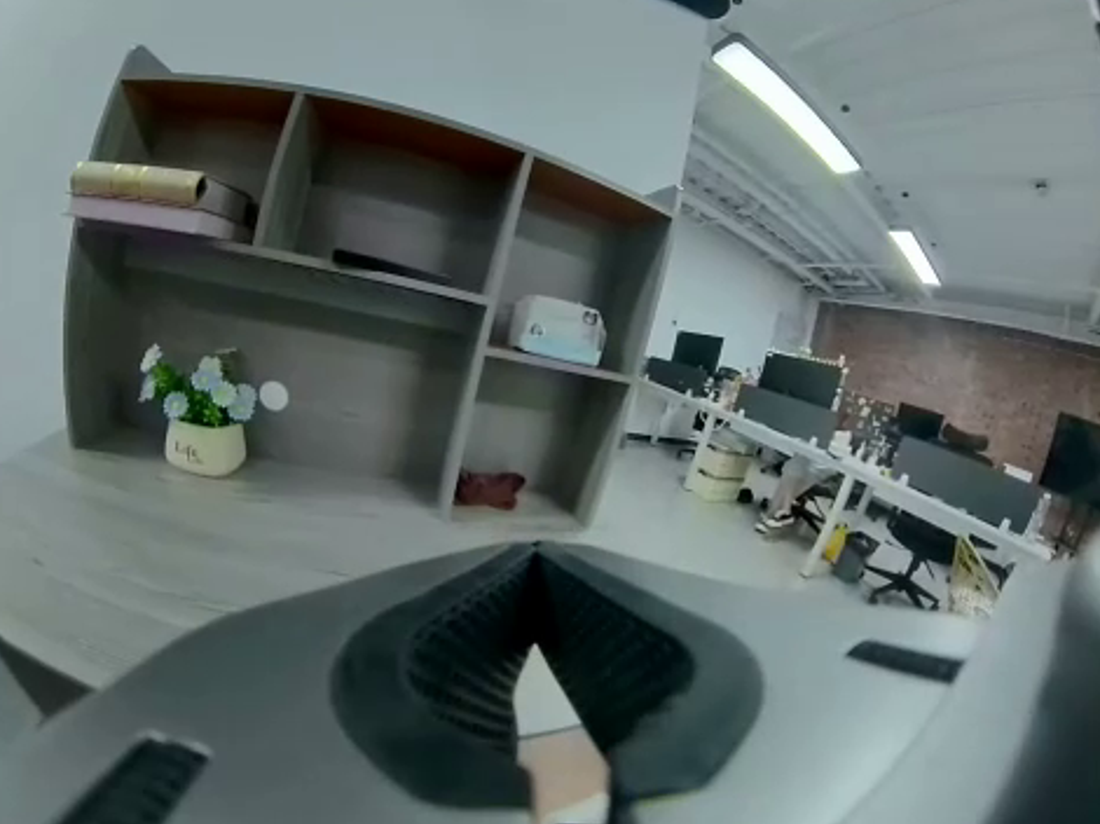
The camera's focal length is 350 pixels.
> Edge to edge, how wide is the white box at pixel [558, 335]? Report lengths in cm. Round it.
9
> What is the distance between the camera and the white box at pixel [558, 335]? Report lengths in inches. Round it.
20
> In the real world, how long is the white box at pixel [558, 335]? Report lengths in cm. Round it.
15
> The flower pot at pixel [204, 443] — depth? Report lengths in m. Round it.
0.39
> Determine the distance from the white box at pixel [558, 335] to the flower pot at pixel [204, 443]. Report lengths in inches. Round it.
21
